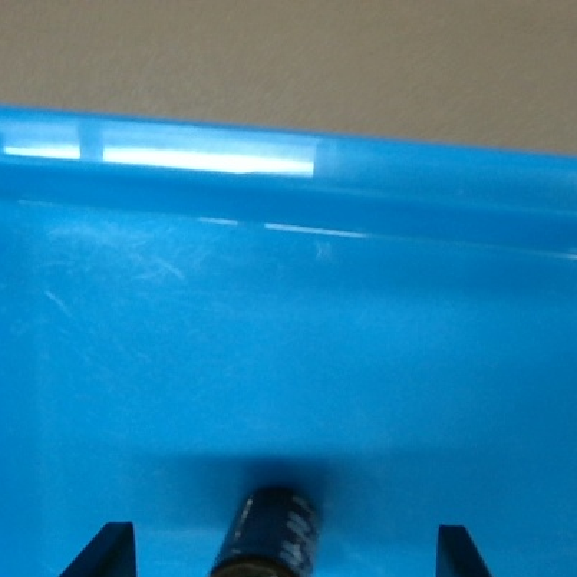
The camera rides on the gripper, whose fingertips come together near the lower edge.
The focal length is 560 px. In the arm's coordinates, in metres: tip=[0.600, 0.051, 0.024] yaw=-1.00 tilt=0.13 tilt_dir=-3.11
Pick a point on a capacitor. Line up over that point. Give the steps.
Capacitor: pixel (266, 567)
Going straight down, the gripper lands at: (285, 561)
Error right in the picture ~ -0.003 m
Error up in the picture ~ 0.006 m
Picture right, in the arm's axes = (cos(yaw), sin(yaw)) = (cos(-1.00), sin(-1.00)) = (0.540, -0.841)
Picture up, in the arm's axes = (-sin(yaw), cos(yaw)) = (0.841, 0.540)
Move = error right * picture right + error up * picture up = -0.003 * (0.540, -0.841) + 0.006 * (0.841, 0.540) = (0.003, 0.006) m
Goal = tip + move = (0.600, 0.051) + (0.003, 0.006) = (0.603, 0.057) m
Distance to move = sqrt(0.003**2 + 0.006**2) = 0.007 m
Lined up already (within 0.02 m)? 0.007 < 0.02, so yes
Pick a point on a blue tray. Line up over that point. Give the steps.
Blue tray: pixel (460, 330)
Going straight down, the gripper lands at: (285, 561)
Error right in the picture ~ 0.053 m
Error up in the picture ~ 0.064 m
Picture right, in the arm's axes = (cos(yaw), sin(yaw)) = (cos(-1.00), sin(-1.00)) = (0.540, -0.841)
Picture up, in the arm's axes = (-sin(yaw), cos(yaw)) = (0.841, 0.540)
Move = error right * picture right + error up * picture up = 0.053 * (0.540, -0.841) + 0.064 * (0.841, 0.540) = (0.082, -0.010) m
Goal = tip + move = (0.600, 0.051) + (0.082, -0.010) = (0.682, 0.041) m
Distance to move = sqrt(0.082**2 + (-0.010)**2) = 0.083 m
Lined up already (within 0.02 m)? 0.083 >= 0.02, so no
